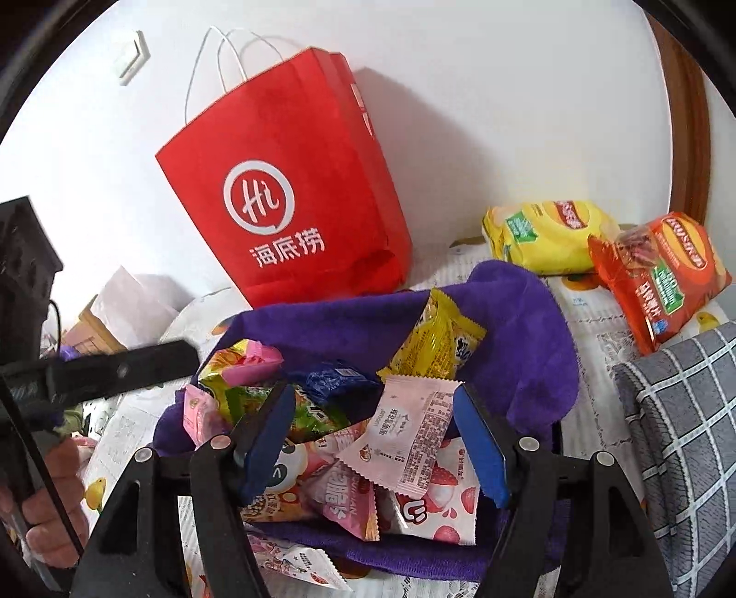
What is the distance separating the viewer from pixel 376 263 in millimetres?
292

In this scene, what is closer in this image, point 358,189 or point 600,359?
point 600,359

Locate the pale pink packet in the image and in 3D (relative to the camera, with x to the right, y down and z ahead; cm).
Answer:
(405, 437), at (1.7, 6.6, 14.1)

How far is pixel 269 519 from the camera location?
4.70 inches

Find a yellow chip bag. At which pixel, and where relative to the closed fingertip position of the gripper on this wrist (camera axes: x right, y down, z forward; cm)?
(543, 239), offset (16.5, -10.9, 10.6)

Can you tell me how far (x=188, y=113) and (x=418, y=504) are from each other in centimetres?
52.0

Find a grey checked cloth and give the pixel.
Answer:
[681,437]

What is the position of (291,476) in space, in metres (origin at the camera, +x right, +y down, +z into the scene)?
(-0.042, 0.083, 0.123)

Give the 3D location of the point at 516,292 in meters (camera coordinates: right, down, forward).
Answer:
(0.112, -0.017, 0.203)

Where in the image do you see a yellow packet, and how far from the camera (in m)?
(437,341), 0.177 m

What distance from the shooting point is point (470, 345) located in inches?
7.73

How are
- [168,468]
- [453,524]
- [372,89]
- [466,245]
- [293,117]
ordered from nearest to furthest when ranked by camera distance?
[168,468]
[453,524]
[293,117]
[372,89]
[466,245]

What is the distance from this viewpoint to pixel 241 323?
31.8 cm

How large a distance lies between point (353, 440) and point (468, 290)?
0.151 m

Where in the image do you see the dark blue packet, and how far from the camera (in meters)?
(336, 377), 0.202 meters

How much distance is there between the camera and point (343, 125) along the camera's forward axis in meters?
0.197

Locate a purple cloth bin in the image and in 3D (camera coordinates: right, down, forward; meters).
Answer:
(529, 322), at (0.112, 0.006, 0.182)

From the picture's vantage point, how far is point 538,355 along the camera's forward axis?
161 mm

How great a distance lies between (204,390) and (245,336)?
11.5cm

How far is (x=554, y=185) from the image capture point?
29.1 cm

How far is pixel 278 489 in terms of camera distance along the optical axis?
119 millimetres

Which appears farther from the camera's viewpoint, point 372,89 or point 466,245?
point 466,245

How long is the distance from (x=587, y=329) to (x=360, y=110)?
30.5 centimetres
